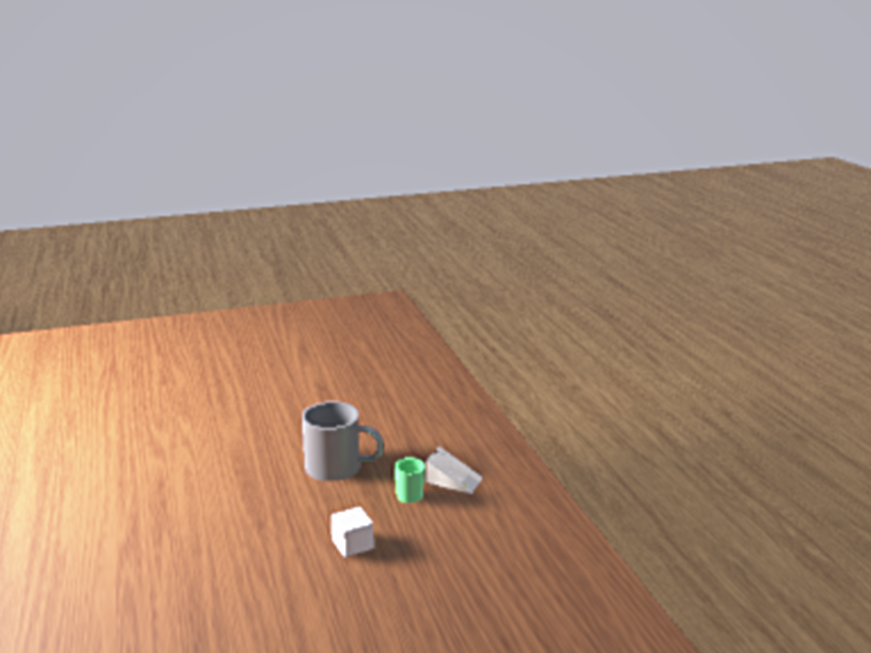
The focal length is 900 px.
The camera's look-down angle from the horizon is 23°.
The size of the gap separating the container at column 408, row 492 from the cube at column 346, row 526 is 8.0 centimetres.
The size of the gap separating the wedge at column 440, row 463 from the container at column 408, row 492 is 2.1 centimetres.
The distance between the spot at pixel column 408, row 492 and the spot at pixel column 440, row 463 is 7.0 centimetres.
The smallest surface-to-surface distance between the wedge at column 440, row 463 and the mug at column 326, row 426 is 5.9 centimetres.
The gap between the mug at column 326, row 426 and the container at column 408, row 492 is 4.2 centimetres.
